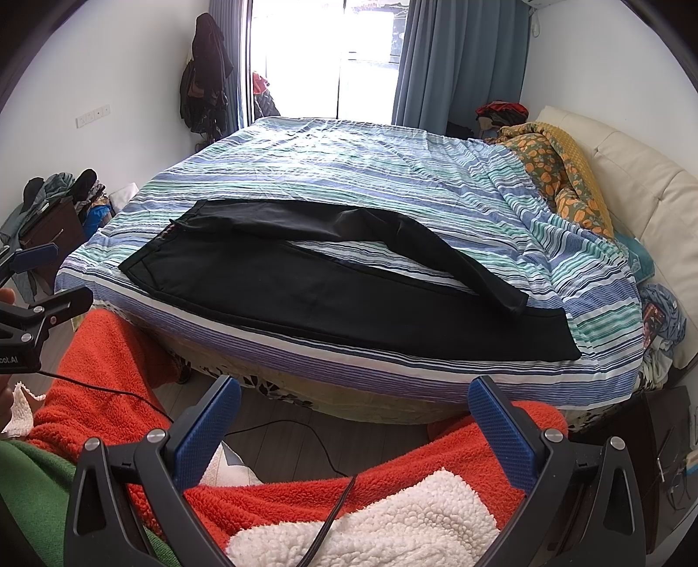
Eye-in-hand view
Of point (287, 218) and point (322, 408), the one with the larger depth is point (287, 218).
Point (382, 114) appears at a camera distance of 2351 millimetres.
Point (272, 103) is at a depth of 2607 millimetres.
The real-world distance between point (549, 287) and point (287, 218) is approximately 652 millimetres.
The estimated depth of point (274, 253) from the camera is 514 millimetres.
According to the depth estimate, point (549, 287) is 501 millimetres from the camera.
